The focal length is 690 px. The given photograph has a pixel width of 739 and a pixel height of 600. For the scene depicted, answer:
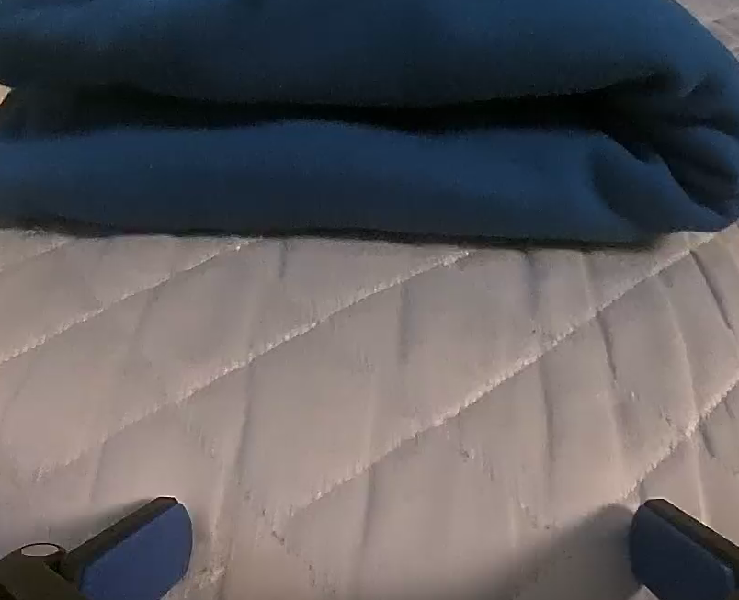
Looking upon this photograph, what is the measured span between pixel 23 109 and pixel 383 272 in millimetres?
131

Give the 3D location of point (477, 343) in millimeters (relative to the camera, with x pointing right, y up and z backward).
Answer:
(28, -11, -173)

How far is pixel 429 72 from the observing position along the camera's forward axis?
166 millimetres

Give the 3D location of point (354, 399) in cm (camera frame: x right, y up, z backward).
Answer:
(-0.4, -2.3, -16.0)

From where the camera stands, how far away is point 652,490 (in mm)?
140

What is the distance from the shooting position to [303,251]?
199mm

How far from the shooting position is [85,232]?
0.674 ft

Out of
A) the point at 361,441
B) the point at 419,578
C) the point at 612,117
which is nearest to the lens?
the point at 419,578

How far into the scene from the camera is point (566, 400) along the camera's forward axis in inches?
6.26

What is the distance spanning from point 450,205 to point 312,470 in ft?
0.274

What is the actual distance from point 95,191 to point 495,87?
0.390 ft

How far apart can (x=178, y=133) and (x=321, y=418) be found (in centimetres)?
9.2

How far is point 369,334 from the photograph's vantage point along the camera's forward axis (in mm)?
175

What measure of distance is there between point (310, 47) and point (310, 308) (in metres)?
0.069

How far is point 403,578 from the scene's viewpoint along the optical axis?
129 mm

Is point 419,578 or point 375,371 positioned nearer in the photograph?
point 419,578

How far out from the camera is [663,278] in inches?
7.54

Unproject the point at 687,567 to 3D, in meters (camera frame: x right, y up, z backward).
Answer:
(0.054, -0.045, -0.101)

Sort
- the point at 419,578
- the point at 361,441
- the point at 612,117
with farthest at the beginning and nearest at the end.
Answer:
the point at 612,117, the point at 361,441, the point at 419,578

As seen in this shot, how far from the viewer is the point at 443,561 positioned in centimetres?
13.1

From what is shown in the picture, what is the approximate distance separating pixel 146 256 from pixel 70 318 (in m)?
0.031

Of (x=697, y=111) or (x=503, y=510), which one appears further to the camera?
(x=697, y=111)
